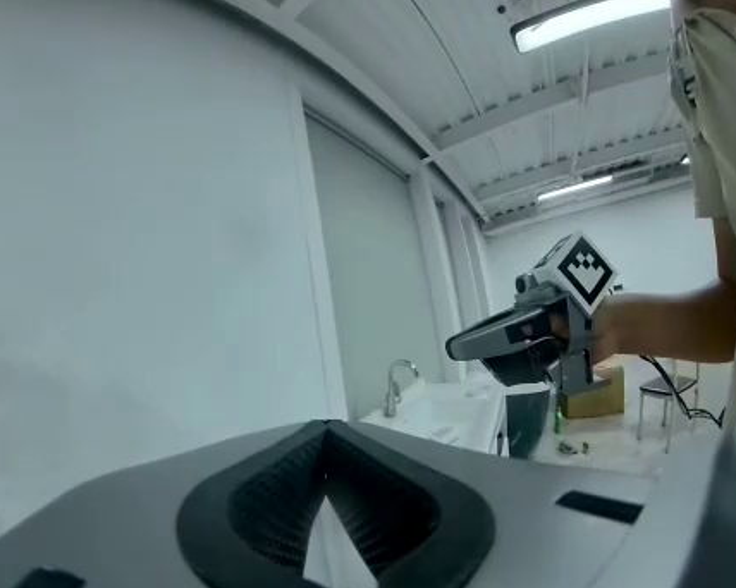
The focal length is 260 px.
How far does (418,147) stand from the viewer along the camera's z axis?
2.17m

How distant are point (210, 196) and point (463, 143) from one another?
2.17 meters

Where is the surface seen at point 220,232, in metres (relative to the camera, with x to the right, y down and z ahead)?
(-0.417, -0.178, 0.655)

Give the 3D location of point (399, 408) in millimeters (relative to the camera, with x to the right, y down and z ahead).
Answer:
(149, 500, 1099)

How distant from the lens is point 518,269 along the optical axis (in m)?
3.73

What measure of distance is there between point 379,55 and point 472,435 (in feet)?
6.88

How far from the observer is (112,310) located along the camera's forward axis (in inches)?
15.67

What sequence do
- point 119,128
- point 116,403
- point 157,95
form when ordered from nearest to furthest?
1. point 116,403
2. point 119,128
3. point 157,95

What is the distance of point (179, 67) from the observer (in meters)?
0.58

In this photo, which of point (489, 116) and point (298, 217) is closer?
point (298, 217)

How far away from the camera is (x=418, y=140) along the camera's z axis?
1.93 m

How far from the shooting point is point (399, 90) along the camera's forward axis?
62.87 inches

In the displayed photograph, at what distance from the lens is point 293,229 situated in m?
0.89

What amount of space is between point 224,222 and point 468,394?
124.8 centimetres

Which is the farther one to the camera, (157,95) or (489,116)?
(489,116)

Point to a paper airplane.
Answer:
[332, 551]

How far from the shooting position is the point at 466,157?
96.59 inches

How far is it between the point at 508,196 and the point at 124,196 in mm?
3855
